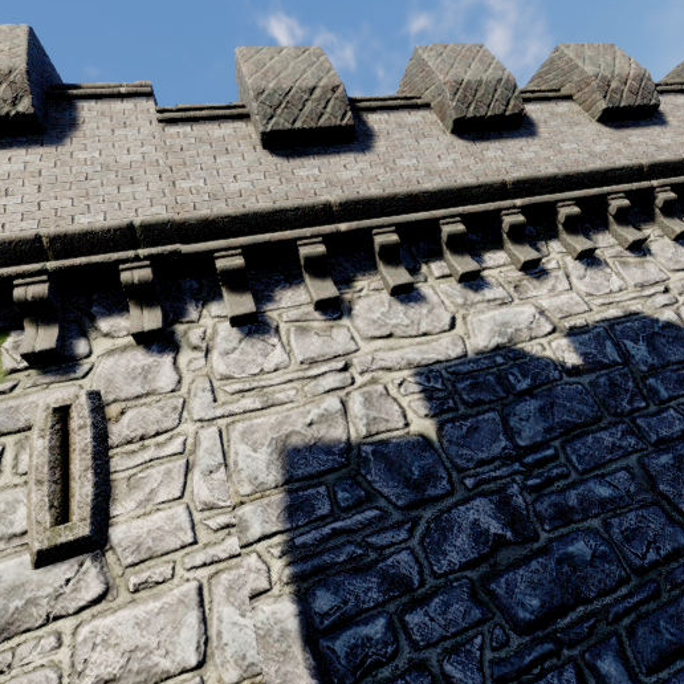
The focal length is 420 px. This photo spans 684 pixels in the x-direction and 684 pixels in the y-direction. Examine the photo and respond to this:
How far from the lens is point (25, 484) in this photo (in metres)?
3.95

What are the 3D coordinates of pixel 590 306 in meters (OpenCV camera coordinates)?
(3.47, -0.48, 5.66)

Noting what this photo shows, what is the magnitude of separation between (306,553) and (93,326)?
3.36m

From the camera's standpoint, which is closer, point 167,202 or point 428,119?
point 167,202

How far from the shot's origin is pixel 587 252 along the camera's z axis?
19.9 feet

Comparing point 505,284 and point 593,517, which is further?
point 505,284

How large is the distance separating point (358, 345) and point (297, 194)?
7.30 ft

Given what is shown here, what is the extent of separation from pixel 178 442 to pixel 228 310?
154 cm

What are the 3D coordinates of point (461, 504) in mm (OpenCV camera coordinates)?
(1202, 1616, 4083)

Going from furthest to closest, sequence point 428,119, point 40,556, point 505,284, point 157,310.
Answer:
point 428,119 > point 505,284 > point 157,310 > point 40,556

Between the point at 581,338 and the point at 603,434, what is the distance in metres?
1.33

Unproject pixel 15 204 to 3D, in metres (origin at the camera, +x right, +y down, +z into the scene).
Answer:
(-3.66, -1.54, 5.14)

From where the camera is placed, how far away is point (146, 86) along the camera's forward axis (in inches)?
267

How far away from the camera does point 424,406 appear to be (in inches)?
183

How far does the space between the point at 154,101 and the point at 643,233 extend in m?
7.68

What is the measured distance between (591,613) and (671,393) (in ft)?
9.60

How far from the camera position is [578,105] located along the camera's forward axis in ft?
25.4

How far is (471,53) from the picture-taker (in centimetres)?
731

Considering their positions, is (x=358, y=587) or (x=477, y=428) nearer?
(x=358, y=587)

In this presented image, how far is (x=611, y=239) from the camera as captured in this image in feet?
21.3

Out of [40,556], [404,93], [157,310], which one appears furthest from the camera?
[404,93]

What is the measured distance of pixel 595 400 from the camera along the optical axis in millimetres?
4834

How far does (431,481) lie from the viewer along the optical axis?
4194mm
